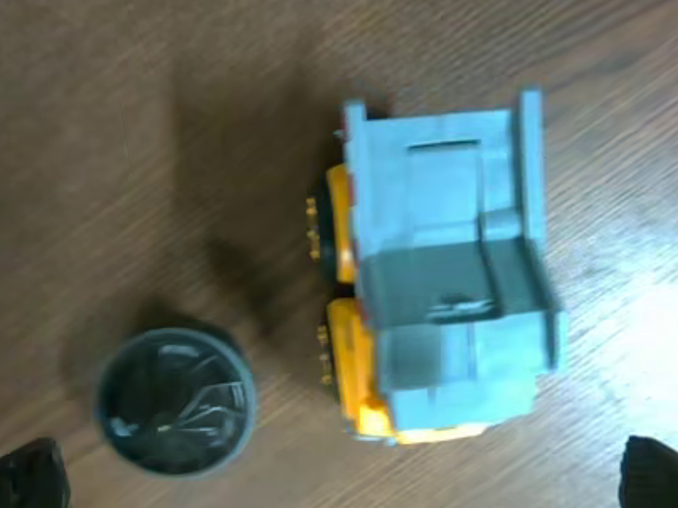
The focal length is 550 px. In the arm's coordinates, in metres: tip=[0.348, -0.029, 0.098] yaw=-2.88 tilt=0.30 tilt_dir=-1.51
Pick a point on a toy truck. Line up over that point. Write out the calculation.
Toy truck: at (443, 273)
Where the gripper would land: (311, 326)
Gap right in the image ~ 0.029 m
Gap up in the image ~ 0.028 m
Image right, in the arm's axes = (cos(yaw), sin(yaw)) = (cos(-2.88), sin(-2.88)) = (-0.966, -0.259)
Image up, in the arm's axes = (-sin(yaw), cos(yaw)) = (0.259, -0.966)
Move = gap right * image right + gap up * image up = 0.029 * (-0.966, -0.259) + 0.028 * (0.259, -0.966) = (-0.021, -0.035) m
New position = tip + move = (0.348, -0.029) + (-0.021, -0.035) = (0.327, -0.064) m
Length of the move = sqrt((-0.021)**2 + (-0.035)**2) = 0.041 m
Lined up before the move (within 0.02 m)? 0.041 >= 0.02, so no
